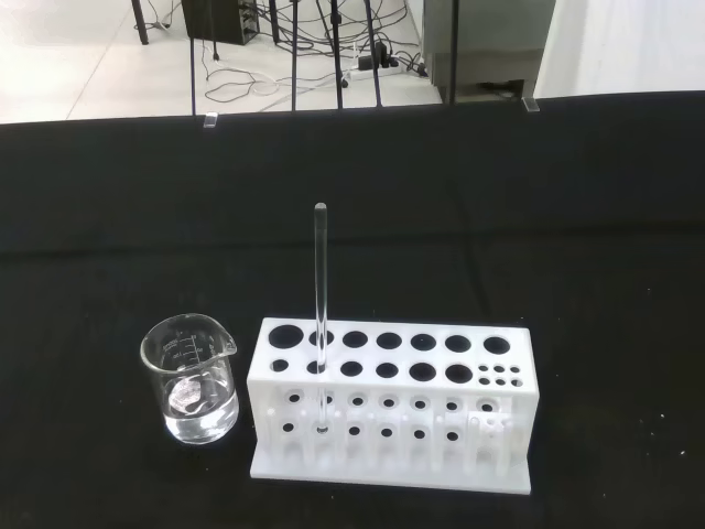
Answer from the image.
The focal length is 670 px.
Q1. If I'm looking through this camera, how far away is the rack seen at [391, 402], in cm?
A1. 53.2

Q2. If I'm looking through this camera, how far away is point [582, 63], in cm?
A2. 168.2

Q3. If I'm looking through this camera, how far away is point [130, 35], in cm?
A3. 313.0

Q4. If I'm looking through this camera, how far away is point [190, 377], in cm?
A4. 54.3

